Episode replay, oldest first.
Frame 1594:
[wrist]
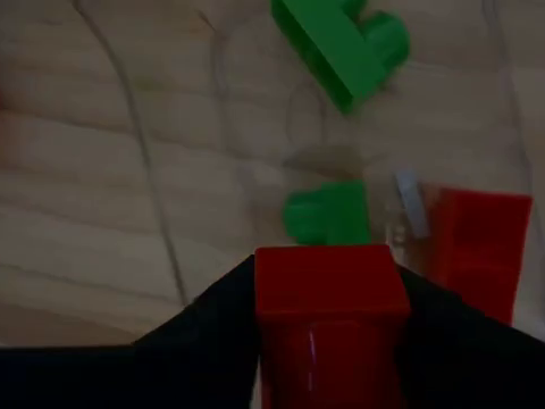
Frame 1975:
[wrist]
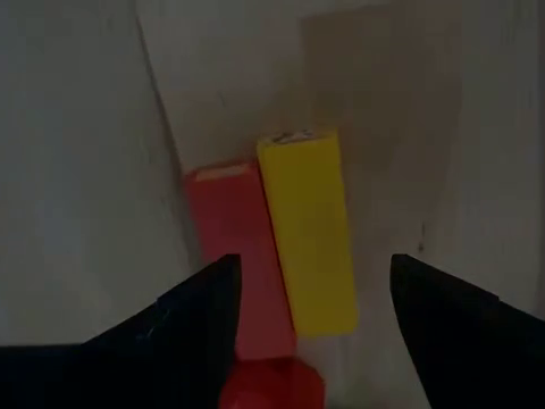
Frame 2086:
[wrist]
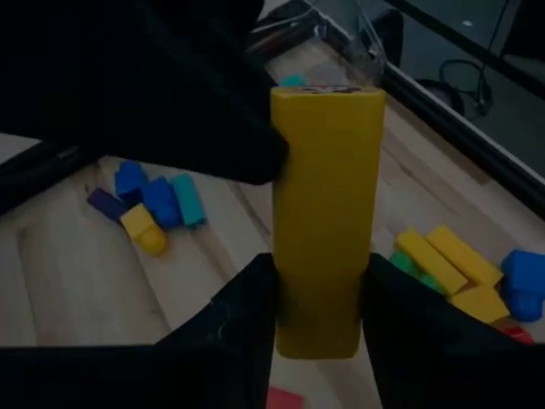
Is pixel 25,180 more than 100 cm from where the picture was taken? Nope.
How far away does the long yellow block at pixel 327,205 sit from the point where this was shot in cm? 8.4 cm.
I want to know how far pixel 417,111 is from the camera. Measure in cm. 47.0 cm.
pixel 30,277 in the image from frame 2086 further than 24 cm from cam Yep.
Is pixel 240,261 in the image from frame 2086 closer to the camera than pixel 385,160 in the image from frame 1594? Nope.
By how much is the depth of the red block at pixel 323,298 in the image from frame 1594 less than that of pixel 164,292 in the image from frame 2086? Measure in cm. 34.3 cm.
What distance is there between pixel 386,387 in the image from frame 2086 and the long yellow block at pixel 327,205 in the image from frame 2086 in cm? 4.3 cm.
